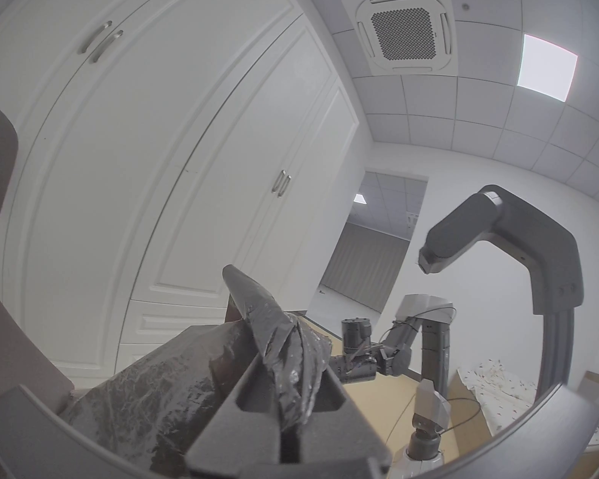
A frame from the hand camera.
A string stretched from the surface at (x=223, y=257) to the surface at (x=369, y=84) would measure 97.2 in.
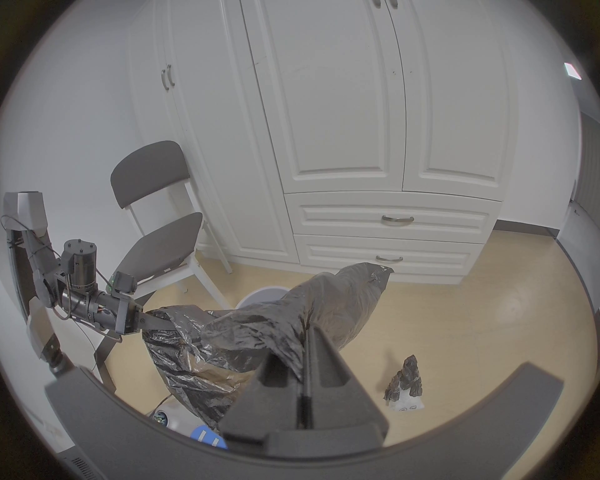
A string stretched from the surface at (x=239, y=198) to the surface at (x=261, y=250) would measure 11.4 in.
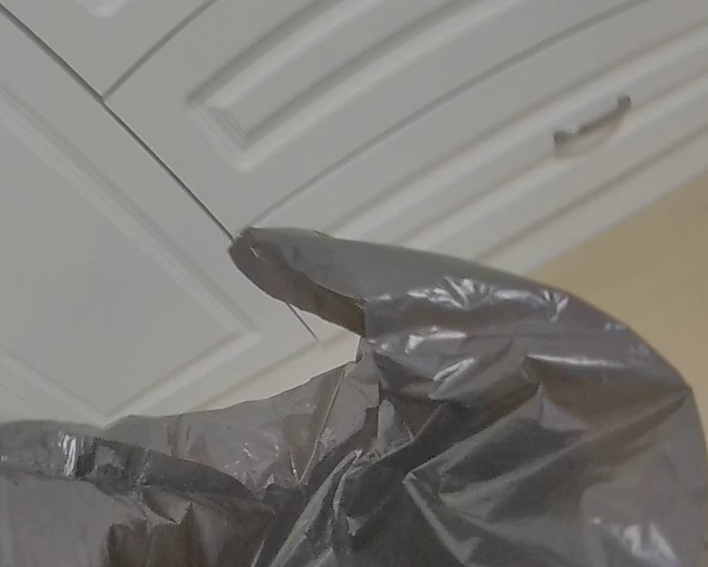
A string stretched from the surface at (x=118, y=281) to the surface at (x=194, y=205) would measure 4.9 in.
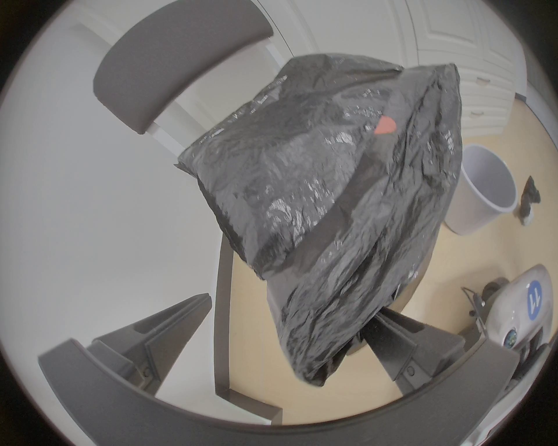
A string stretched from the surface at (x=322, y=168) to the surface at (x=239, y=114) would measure 9.4 in.
